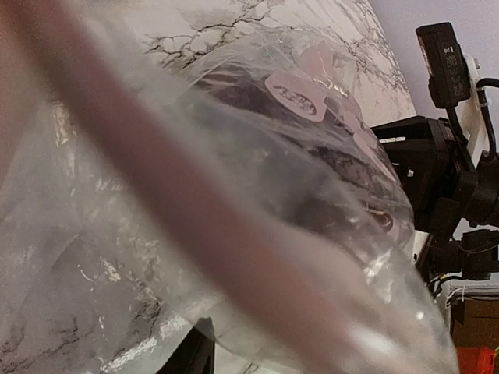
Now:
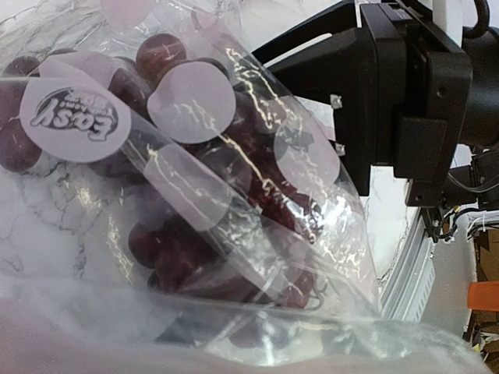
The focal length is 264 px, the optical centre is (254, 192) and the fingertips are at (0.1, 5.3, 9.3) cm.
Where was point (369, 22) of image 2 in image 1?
[434, 137]
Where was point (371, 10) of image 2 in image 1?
[434, 126]
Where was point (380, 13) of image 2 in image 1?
[438, 131]
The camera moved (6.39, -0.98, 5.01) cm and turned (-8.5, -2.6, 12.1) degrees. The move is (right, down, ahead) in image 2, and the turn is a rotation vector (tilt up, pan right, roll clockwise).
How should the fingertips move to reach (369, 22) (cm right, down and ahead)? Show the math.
Match in image 1: (434, 137)
Lens distortion: too large to triangulate
Estimated depth ≈ 7.4 cm
Right of the camera ≈ 4.1 cm
Down from the camera ≈ -6.0 cm
From the fingertips = (right, down, depth) - fingertips = (4.1, -6.0, 7.4) - (0.1, 5.3, 9.3) = (4.0, -11.3, -1.9) cm
Would closing now pinch that exact spot? no
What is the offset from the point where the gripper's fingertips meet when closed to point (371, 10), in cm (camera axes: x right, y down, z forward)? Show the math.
Match in image 1: (434, 126)
Lens distortion: too large to triangulate
Estimated depth ≈ 8.5 cm
Right of the camera ≈ 4.9 cm
Down from the camera ≈ -7.7 cm
From the fingertips = (right, down, depth) - fingertips = (4.9, -7.7, 8.5) - (0.1, 5.3, 9.3) = (4.8, -13.0, -0.8) cm
Would closing now pinch that exact spot? no
